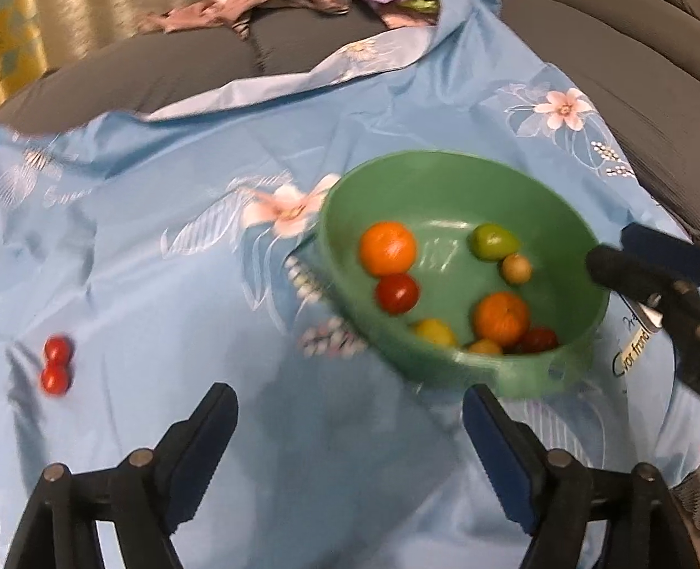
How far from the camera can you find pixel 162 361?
22.9 centimetres

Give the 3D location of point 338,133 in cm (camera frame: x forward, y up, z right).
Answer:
(39.2, 18.7, -1.5)

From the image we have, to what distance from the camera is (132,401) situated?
0.206 metres

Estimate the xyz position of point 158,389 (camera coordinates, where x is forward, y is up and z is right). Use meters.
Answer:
(0.214, -0.076, -0.142)

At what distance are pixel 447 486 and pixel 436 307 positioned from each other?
0.452 feet

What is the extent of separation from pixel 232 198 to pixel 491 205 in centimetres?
23.9

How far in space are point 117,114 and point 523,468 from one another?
0.563m

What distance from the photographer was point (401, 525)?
14.7 centimetres

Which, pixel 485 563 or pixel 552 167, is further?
pixel 552 167

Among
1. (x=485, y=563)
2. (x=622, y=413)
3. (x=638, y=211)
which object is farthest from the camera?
(x=638, y=211)

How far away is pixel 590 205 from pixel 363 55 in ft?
1.433

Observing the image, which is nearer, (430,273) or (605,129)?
(430,273)

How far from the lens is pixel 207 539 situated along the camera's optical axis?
0.489ft

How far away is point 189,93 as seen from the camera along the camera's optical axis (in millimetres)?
439

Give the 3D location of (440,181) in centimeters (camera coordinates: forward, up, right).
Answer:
(28.6, 9.3, 8.0)

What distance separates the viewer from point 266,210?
29.4 centimetres

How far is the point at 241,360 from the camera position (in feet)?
0.760

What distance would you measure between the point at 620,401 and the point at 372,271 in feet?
0.738

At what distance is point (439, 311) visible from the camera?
255mm

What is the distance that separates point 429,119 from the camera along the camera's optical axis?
0.499 metres

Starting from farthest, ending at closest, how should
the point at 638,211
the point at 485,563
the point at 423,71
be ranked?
the point at 423,71 → the point at 638,211 → the point at 485,563

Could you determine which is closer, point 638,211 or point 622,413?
point 622,413

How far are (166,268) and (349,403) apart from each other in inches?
7.88
